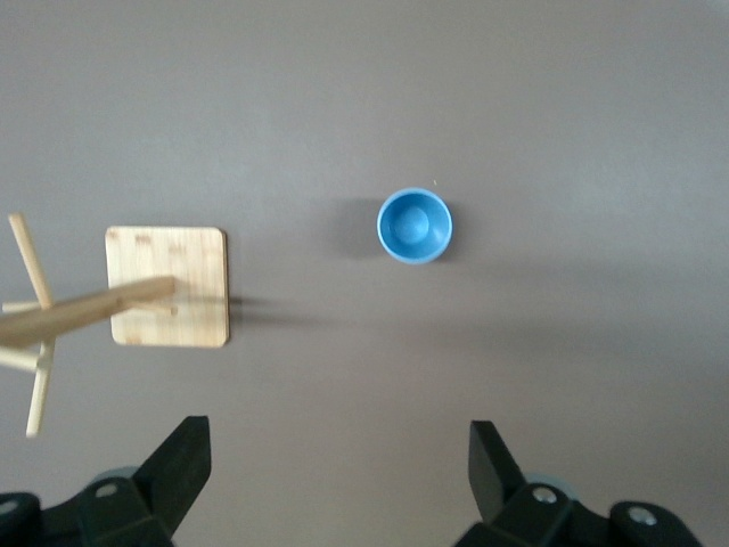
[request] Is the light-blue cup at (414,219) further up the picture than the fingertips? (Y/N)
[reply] Y
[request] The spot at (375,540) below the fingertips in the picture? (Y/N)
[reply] Y
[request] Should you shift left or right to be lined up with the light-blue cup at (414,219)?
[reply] right
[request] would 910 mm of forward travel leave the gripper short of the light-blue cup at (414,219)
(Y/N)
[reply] N
